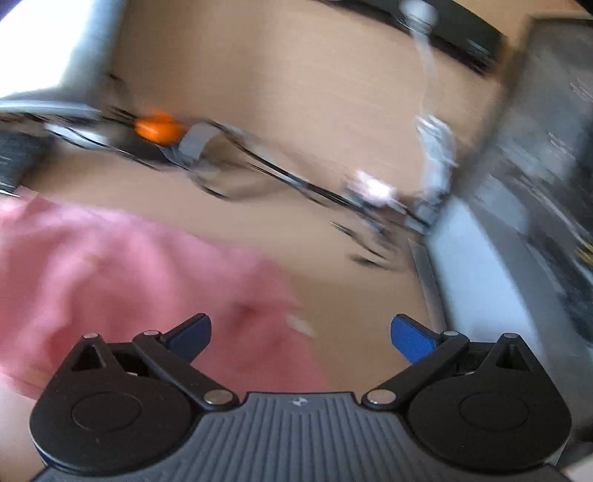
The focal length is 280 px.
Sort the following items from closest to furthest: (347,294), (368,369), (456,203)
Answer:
(368,369) → (347,294) → (456,203)

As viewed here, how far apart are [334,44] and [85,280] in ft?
1.27

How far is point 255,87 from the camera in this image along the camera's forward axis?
0.34 metres

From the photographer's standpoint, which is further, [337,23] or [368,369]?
[337,23]

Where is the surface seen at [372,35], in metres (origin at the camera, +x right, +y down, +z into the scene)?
(0.095, -0.288, 0.279)

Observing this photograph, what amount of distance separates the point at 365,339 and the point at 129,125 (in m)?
0.46

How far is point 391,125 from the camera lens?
1.144 feet

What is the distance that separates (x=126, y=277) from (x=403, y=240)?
33.5cm

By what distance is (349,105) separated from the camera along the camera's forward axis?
0.34m

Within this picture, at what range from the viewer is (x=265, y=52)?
0.31 metres

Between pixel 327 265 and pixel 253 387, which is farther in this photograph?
pixel 327 265

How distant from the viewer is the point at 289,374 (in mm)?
178

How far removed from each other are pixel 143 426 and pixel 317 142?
0.39 meters

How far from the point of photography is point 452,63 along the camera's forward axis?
10.95 inches

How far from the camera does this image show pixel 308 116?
359 mm

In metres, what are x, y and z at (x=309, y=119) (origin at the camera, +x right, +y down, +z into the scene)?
(0.012, -0.186, 0.362)

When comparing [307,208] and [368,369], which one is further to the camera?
[307,208]

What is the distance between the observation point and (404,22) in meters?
0.26

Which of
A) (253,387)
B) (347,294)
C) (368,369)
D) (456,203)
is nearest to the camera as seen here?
(253,387)

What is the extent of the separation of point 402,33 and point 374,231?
28.3cm

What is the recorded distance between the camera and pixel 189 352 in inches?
3.93

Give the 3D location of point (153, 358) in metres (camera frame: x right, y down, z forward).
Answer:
(-0.043, 0.031, 0.068)

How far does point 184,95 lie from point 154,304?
0.33 meters
